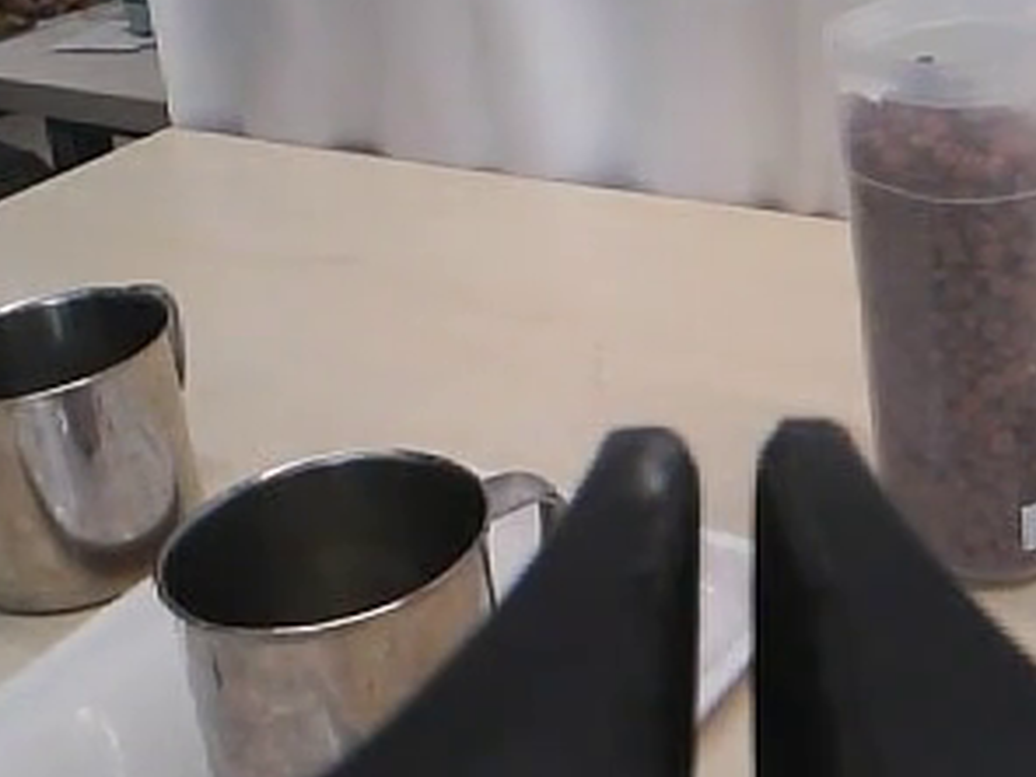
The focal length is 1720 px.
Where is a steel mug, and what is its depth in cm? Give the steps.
Location: (47, 397)
Edges: (26, 301), (121, 590)
Size in the image = sqrt((121 - 26)^2 + (590 - 301)^2) = 304 px
Real size ≈ 10.0 cm
Depth = focal length * real size / size in the image = 1720 * 10.0 / 304 = 56.6 cm
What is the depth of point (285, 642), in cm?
39.4
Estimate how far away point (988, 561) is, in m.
0.514
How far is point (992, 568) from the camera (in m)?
0.515
